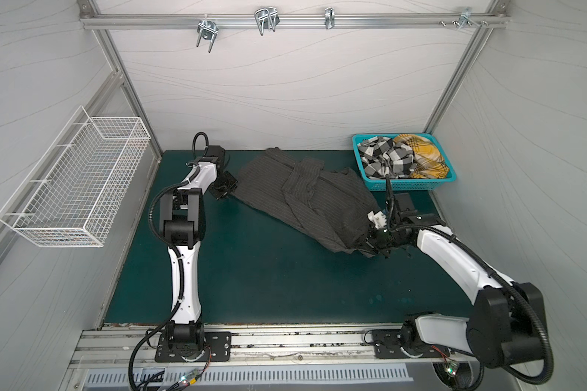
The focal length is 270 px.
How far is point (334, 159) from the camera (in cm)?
125.6
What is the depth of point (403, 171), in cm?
106.7
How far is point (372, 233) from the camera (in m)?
0.769
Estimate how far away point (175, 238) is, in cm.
62.8
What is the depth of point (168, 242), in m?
0.624
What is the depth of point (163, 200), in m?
0.628
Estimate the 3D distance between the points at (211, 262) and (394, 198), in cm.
61.8
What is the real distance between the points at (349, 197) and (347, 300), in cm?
38.6
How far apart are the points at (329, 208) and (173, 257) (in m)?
0.607
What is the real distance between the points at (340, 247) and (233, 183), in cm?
43.2
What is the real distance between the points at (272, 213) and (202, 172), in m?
0.368
